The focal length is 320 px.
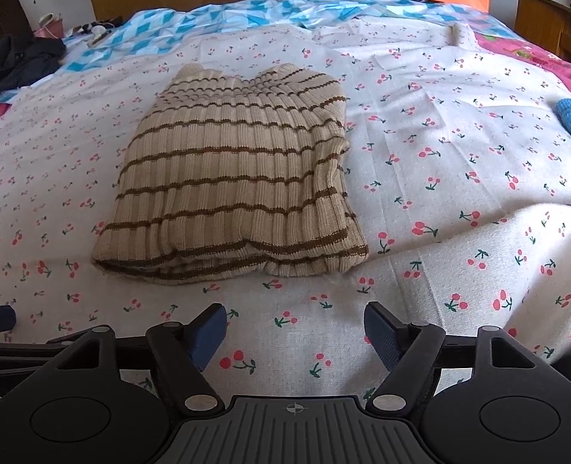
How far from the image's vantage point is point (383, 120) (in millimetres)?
302

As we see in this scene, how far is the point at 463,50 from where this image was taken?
38.0cm

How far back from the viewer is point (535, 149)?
0.800 feet

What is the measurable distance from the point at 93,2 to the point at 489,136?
103.78 inches

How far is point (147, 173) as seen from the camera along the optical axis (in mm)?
216

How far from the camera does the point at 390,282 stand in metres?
0.183

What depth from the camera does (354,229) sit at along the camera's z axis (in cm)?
19.4

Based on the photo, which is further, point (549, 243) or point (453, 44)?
point (453, 44)

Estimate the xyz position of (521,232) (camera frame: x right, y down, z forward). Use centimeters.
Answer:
(15.4, 0.1, 16.9)

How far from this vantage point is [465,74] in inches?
14.64

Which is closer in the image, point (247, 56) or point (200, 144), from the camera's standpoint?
point (200, 144)

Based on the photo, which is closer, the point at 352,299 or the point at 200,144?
the point at 352,299

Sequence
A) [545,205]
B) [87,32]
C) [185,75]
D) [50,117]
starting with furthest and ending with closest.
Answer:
[87,32], [50,117], [185,75], [545,205]

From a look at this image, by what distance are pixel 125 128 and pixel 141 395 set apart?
0.376m

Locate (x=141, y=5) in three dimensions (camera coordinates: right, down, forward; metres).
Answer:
(-1.042, -1.610, 1.698)

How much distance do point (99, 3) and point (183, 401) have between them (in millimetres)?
2680

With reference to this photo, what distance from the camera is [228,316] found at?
0.590 ft

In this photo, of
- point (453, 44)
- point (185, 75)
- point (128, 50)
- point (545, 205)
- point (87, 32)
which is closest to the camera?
point (545, 205)

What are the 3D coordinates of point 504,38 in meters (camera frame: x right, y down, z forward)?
(0.542, -0.486, 0.552)

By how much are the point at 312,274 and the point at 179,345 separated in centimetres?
13.4

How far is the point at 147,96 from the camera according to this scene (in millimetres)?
417

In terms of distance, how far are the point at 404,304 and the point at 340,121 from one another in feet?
0.484

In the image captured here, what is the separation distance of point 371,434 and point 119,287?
209 mm
